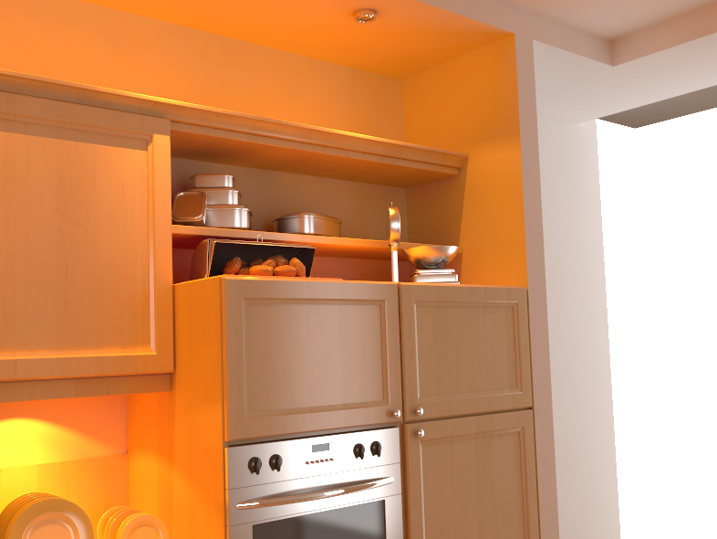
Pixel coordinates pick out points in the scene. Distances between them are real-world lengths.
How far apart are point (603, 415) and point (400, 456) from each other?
6.47ft

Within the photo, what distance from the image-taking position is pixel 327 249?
2.80m

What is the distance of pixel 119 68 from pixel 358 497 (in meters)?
1.51

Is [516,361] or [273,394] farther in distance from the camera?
[516,361]

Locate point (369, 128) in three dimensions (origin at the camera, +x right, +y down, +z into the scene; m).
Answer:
(0.05, -0.56, 3.22)

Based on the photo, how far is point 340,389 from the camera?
2.26 metres

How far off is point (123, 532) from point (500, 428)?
1.22 metres

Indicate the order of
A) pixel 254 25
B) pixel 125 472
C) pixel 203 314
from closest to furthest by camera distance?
pixel 203 314 < pixel 125 472 < pixel 254 25

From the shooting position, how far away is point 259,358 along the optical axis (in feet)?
6.89

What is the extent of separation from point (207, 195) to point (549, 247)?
1.94m

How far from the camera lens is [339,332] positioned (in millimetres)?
2276

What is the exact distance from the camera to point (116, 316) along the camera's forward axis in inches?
84.5

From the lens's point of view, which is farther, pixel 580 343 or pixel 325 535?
pixel 580 343

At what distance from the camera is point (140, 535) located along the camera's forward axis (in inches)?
82.4

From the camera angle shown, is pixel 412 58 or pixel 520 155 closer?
pixel 520 155

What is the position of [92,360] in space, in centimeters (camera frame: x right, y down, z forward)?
(-69, 23, 208)

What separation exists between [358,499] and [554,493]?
875mm

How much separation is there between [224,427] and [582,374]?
2.40 meters

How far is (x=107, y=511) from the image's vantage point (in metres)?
2.22

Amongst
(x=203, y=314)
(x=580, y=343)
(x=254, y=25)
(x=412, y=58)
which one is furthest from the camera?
(x=580, y=343)

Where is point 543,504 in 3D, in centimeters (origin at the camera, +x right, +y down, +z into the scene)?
(63, 80, 274)

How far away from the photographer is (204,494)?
2.08m

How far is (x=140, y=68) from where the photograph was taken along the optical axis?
8.57ft
